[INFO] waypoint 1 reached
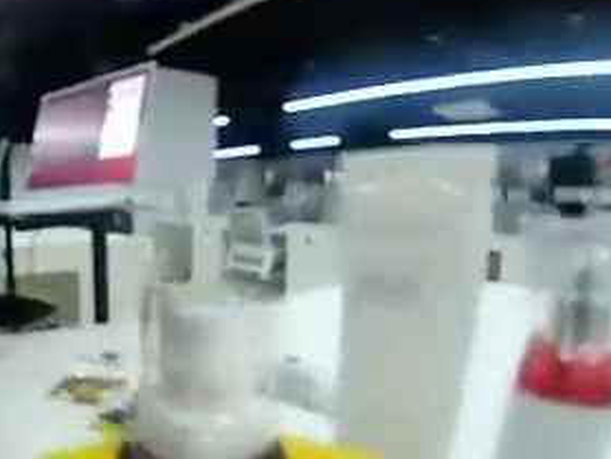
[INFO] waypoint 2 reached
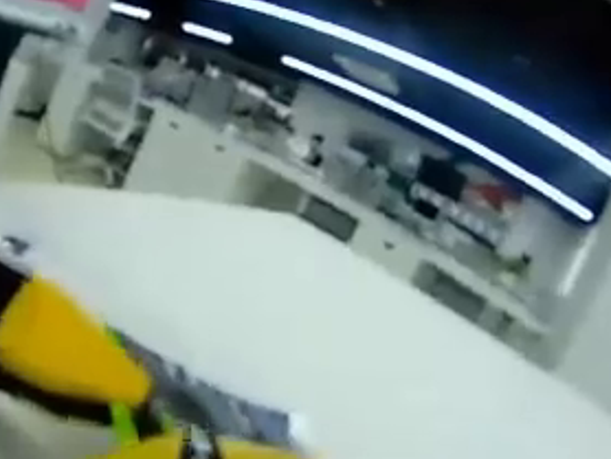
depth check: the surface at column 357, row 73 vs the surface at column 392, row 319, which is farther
the surface at column 357, row 73

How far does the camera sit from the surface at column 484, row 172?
4.930 metres

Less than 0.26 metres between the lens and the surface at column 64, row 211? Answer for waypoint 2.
nope

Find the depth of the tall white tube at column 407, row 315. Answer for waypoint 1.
0.140 metres

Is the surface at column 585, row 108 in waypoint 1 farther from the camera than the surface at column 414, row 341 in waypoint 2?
yep

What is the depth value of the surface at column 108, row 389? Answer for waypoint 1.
0.374 metres

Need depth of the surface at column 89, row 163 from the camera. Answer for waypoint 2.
3.291 metres

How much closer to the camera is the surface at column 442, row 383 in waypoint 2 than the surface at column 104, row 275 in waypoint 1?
0.356 metres

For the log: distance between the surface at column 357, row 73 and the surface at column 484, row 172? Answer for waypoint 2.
1.784 metres

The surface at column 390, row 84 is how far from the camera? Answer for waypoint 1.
5.009 metres

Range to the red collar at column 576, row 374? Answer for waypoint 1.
0.102 metres

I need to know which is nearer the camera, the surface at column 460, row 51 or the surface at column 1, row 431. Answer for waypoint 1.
the surface at column 1, row 431

